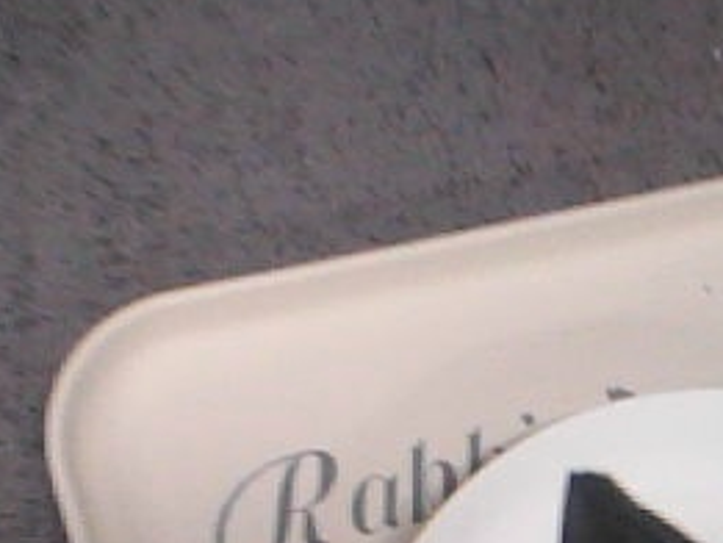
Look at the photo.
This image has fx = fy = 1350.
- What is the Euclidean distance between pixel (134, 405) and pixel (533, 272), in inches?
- Approximately 4.0 inches.
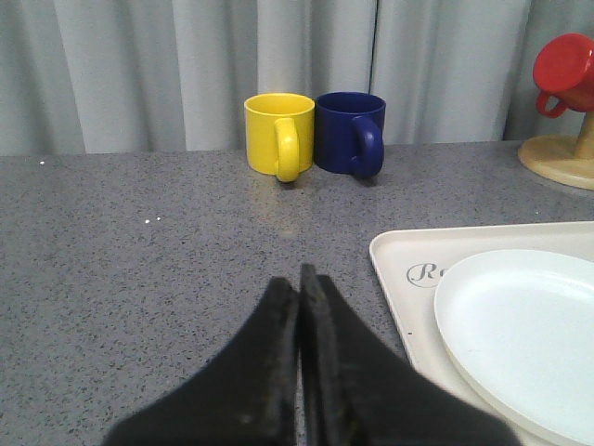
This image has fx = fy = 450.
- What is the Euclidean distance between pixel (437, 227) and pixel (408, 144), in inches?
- Approximately 8.9 inches.
